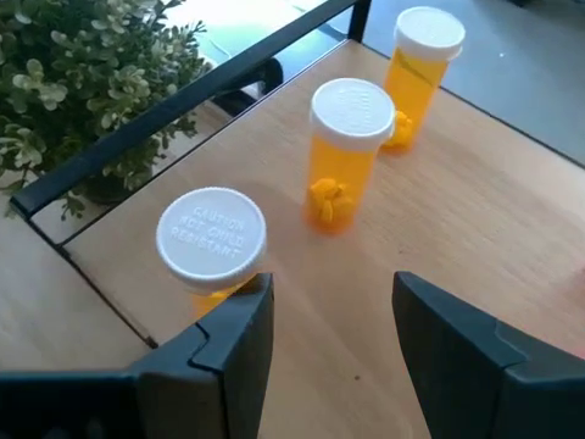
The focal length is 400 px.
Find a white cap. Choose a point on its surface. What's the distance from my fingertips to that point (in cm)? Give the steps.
Where the fingertips would meet: pixel (341, 287), depth ≈ 10.9 cm
White cap: pixel (212, 221), depth ≈ 9.7 cm
Forward = object depth - fingertip depth = 9.7 - 10.9 = -1.2 cm
Right of the fingertips ≈ -3.3 cm
Down from the fingertips ≈ -1.8 cm
Distance = √(forward² + right² + down²) = √((-1.2)² + (-3.3)² + (-1.8)²) = 3.9 cm
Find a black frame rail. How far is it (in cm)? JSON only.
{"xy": [241, 67], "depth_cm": 17.3}
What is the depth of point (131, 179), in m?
0.225
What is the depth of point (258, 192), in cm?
17.7
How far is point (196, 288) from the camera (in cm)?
9.2
